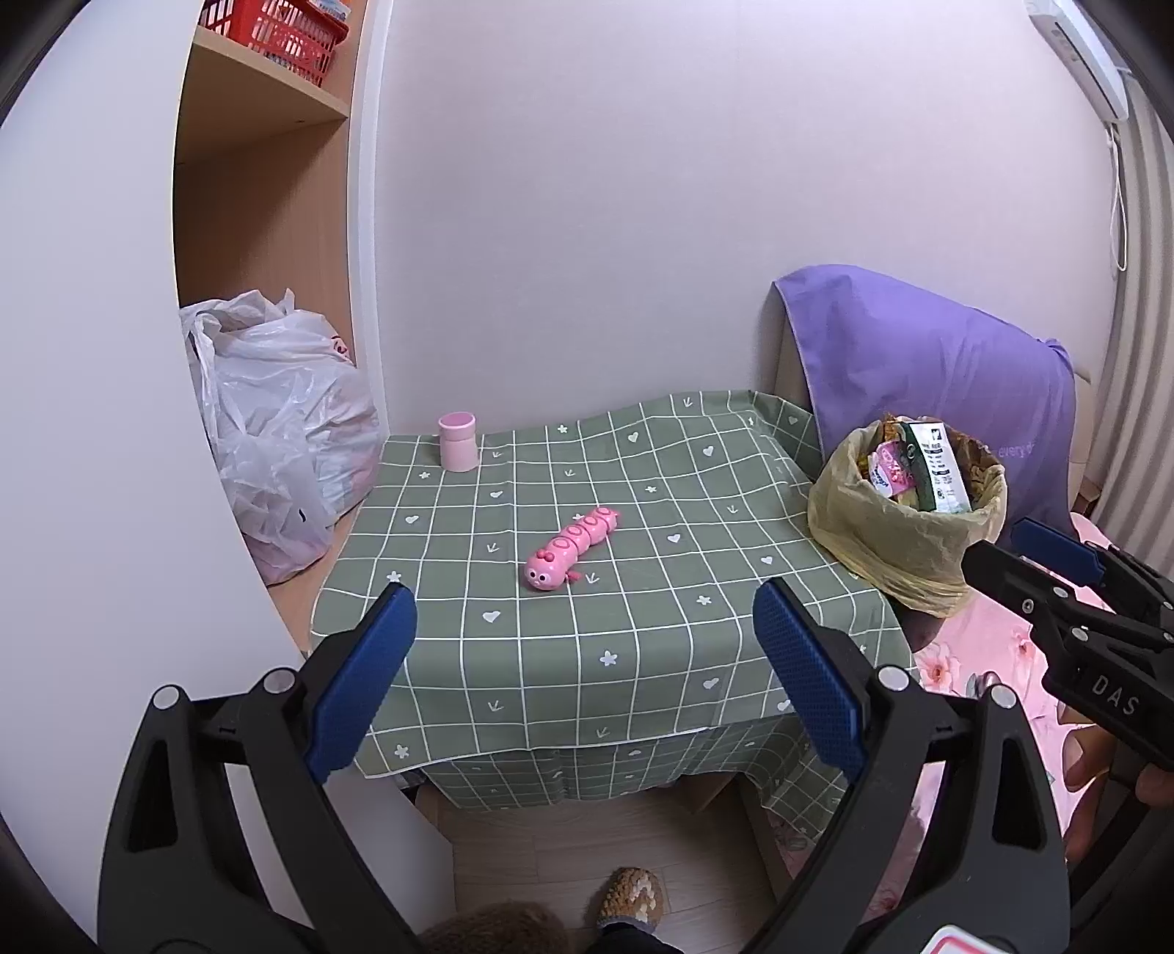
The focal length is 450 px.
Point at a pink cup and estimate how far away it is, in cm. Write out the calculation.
Location: (457, 441)
Endpoints: (455, 412), (460, 472)
Apparent size = sqrt((460 - 455)^2 + (472 - 412)^2) = 60 px
Real size: about 7.8 cm
Distance = focal length * real size / apparent size = 450 * 7.8 / 60 = 58.5 cm
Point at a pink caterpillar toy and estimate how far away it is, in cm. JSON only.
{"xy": [571, 547], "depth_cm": 42.4}
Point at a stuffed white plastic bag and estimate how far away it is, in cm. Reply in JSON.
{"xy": [283, 441], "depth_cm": 31.8}
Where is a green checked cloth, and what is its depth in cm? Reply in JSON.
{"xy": [646, 646], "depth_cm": 35.0}
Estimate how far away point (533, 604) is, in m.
0.38
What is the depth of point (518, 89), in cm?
42.4
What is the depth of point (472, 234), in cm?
52.2
